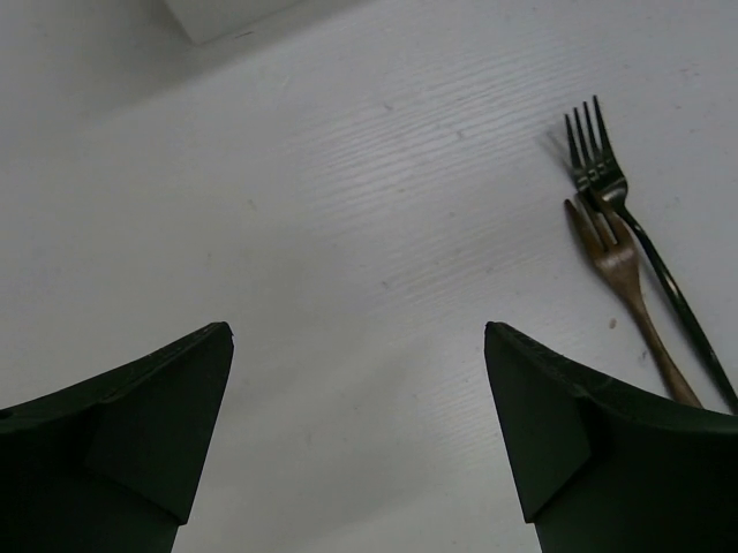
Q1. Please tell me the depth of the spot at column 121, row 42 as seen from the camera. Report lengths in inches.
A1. 9 inches.

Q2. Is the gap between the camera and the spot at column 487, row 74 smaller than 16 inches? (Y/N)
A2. Y.

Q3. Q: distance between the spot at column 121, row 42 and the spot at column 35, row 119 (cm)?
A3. 6 centimetres.

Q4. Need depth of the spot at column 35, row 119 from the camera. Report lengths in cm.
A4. 22 centimetres.

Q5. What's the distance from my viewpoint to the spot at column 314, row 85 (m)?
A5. 0.23 metres.

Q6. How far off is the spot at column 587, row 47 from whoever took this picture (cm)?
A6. 24 centimetres.

